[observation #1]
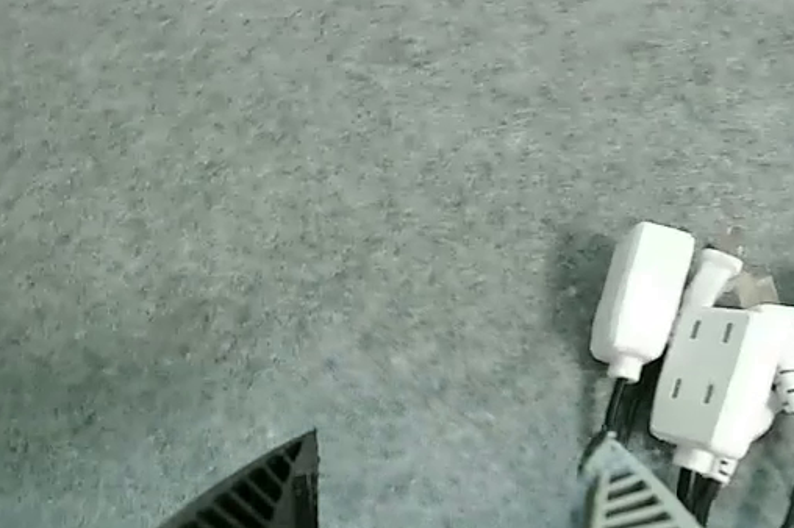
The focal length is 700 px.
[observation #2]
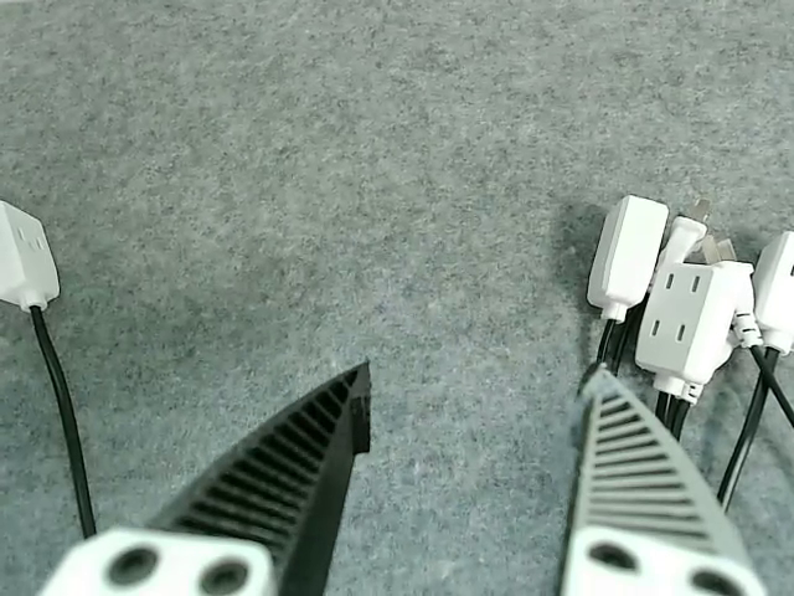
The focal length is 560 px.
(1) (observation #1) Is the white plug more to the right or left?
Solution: right
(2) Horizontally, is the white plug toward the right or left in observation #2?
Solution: right
